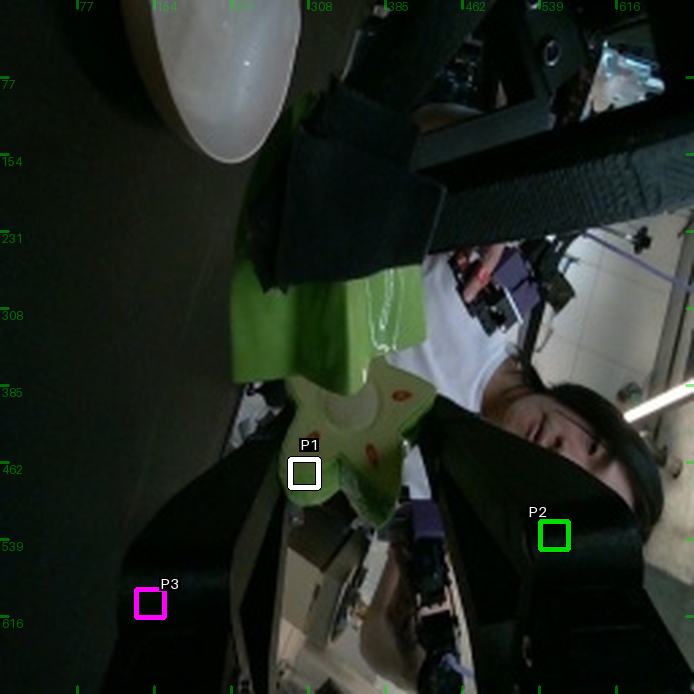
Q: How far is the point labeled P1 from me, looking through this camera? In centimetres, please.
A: approx. 10.8 cm
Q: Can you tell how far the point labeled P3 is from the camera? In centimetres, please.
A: approx. 6.9 cm
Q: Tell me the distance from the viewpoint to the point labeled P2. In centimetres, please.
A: approx. 7.2 cm
